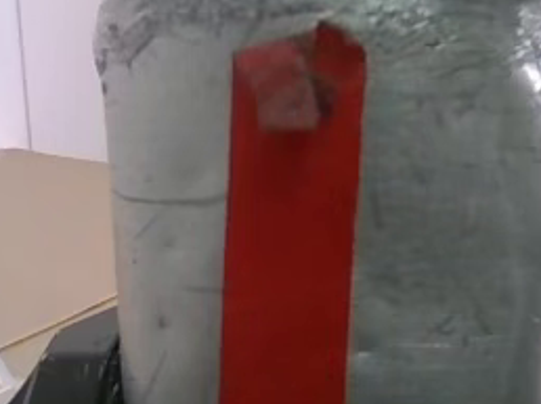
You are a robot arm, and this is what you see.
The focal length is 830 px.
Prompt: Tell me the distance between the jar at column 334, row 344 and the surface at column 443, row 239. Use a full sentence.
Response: The jar at column 334, row 344 and the surface at column 443, row 239 are 1.1 centimeters apart.

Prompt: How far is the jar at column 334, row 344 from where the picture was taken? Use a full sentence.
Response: Seen from the camera, the jar at column 334, row 344 lies at a depth of 5.9 centimeters.

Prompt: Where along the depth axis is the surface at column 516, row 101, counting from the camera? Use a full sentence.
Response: The z-distance from the camera to the surface at column 516, row 101 is 6.2 centimeters.

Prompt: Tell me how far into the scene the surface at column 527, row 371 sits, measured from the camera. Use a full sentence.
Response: In this image, the depth of the surface at column 527, row 371 is roughly 6.5 centimeters.

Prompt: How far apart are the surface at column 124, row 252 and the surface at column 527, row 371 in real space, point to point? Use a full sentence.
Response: The straight-line distance between the surface at column 124, row 252 and the surface at column 527, row 371 is 3.4 centimeters.

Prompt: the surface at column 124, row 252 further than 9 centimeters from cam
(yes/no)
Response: No.

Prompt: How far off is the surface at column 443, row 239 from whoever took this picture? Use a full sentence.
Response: The surface at column 443, row 239 is at a depth of 6.1 centimeters.

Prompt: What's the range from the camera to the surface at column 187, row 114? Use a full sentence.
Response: The surface at column 187, row 114 sits 6.4 centimeters from the camera.

